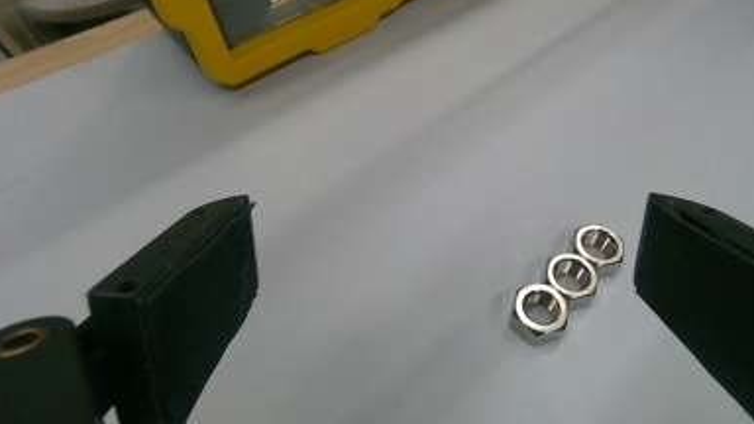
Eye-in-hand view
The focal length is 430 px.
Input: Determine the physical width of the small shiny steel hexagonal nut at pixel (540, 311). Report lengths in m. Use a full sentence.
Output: The real-world width of the small shiny steel hexagonal nut at pixel (540, 311) is close to 0.022 metres.
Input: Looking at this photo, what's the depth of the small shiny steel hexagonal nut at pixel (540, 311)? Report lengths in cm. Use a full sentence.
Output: The estimated depth of the small shiny steel hexagonal nut at pixel (540, 311) from the camera is 18.2 centimetres.
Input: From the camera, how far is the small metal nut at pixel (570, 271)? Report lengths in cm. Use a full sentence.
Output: The estimated depth of the small metal nut at pixel (570, 271) from the camera is 19.1 centimetres.
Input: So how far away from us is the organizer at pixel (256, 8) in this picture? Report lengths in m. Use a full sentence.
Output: In this image, the depth of the organizer at pixel (256, 8) is roughly 0.275 metres.
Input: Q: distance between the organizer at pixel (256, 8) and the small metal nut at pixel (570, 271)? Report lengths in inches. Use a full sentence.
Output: The distance of the organizer at pixel (256, 8) from the small metal nut at pixel (570, 271) is about 9.6 inches.
